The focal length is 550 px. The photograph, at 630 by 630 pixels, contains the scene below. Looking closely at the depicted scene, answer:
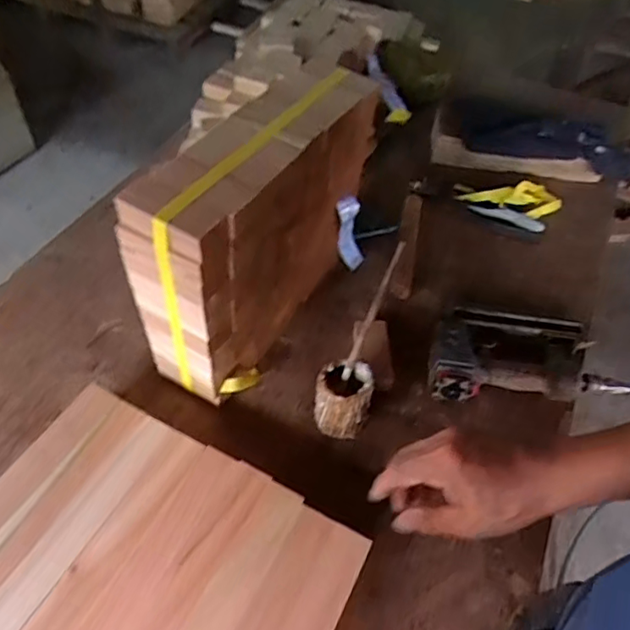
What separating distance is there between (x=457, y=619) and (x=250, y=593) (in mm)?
227

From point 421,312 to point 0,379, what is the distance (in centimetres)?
59.8

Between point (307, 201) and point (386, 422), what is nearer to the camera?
point (307, 201)

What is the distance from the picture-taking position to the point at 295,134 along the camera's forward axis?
1.990 feet

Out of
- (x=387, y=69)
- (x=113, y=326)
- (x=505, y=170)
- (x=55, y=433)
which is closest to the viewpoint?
(x=55, y=433)

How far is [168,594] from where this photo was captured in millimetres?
540

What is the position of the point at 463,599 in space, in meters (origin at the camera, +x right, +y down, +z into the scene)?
(0.162, 0.311, 0.604)

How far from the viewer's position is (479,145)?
3.713 feet

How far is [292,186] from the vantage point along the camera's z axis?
635mm

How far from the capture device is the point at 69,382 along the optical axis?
74.6 cm

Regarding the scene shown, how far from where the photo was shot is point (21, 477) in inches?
24.94

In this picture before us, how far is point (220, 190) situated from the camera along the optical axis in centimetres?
52.0

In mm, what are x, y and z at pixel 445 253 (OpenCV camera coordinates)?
(222, -104, 941)

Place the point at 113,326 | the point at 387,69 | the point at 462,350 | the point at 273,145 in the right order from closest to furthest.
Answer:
the point at 273,145 → the point at 462,350 → the point at 113,326 → the point at 387,69

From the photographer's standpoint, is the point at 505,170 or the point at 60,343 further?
the point at 505,170

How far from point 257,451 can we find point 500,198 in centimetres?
65.0

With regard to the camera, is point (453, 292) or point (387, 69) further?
point (387, 69)

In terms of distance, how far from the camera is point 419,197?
1032 millimetres

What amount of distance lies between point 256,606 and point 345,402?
0.235 metres

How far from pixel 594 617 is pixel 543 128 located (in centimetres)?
92.5

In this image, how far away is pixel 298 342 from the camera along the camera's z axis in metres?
0.826

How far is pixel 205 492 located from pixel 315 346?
0.988 ft

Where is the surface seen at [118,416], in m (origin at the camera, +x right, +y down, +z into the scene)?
(-0.236, 0.122, 0.667)
